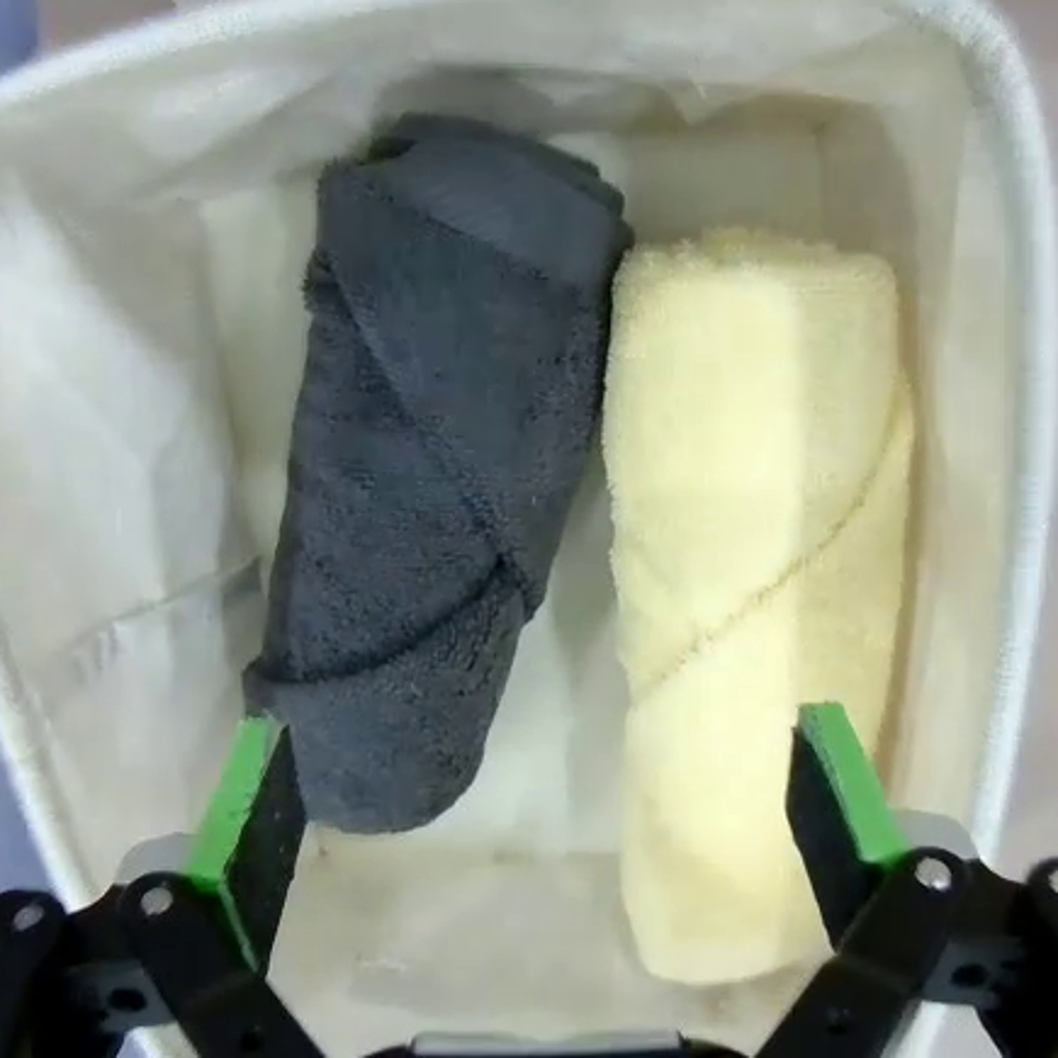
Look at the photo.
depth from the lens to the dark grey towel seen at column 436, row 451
21.9 centimetres
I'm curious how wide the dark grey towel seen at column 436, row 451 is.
7.5 centimetres
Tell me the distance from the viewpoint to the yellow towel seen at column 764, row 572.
20.9 centimetres
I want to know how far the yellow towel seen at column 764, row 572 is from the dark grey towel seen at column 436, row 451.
8.6 centimetres
